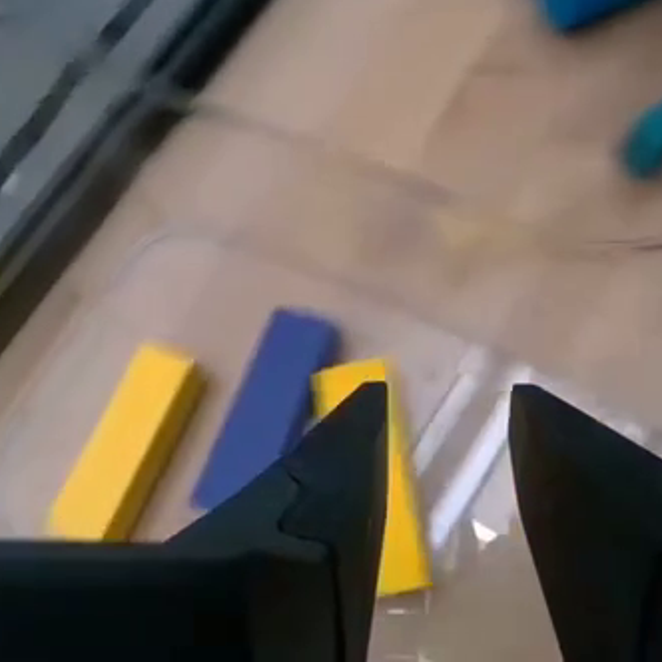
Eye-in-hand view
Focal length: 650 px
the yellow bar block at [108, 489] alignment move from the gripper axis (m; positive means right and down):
-0.108, 0.079
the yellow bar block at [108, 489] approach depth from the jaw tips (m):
0.090
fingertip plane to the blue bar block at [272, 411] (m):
0.098
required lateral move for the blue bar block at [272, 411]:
left
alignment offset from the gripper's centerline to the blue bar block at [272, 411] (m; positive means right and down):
-0.051, 0.052
